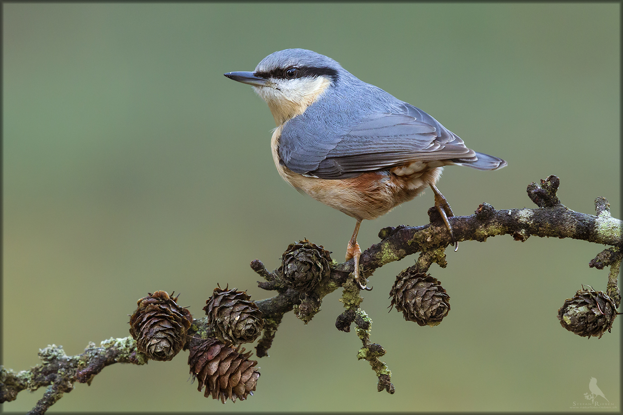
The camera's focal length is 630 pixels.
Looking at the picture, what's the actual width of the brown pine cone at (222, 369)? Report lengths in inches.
1.0 inches wide.
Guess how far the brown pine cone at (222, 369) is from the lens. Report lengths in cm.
Approximately 25.2 centimeters.
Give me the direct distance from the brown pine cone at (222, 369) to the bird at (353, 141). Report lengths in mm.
Best guess: 139 millimeters.
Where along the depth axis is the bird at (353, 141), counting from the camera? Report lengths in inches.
I'd estimate 13.0 inches.
